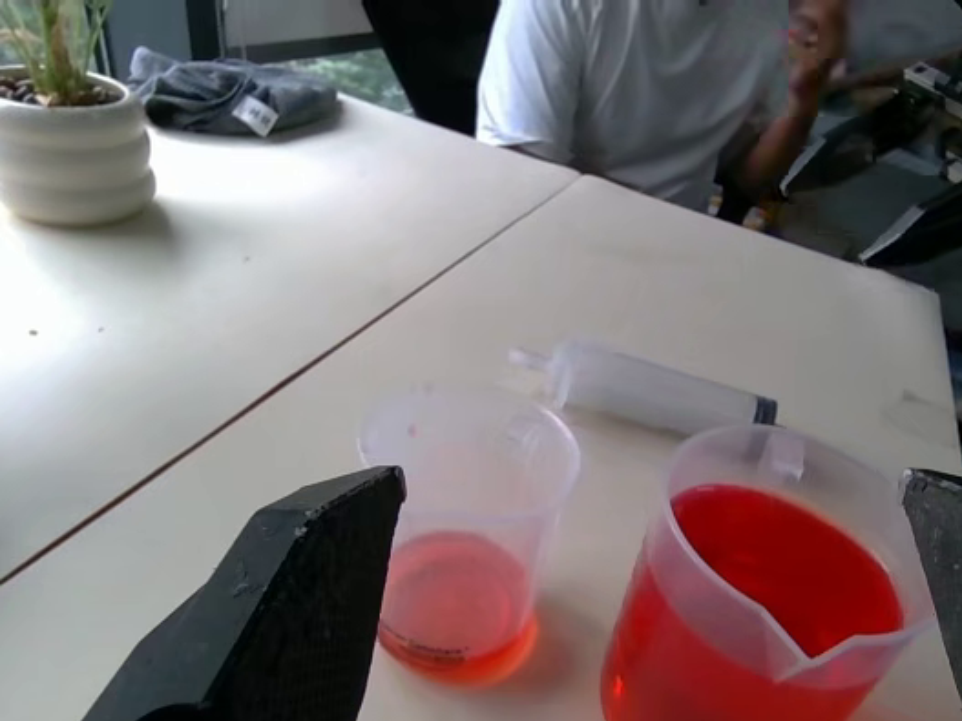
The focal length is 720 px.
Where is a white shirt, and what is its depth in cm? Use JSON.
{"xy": [630, 92], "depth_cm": 96.6}
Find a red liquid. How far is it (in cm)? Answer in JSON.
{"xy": [457, 610], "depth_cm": 25.4}
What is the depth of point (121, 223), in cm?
48.5
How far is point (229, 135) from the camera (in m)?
0.645
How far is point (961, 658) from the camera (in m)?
0.086
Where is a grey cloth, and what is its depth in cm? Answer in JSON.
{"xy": [188, 95], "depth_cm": 63.8}
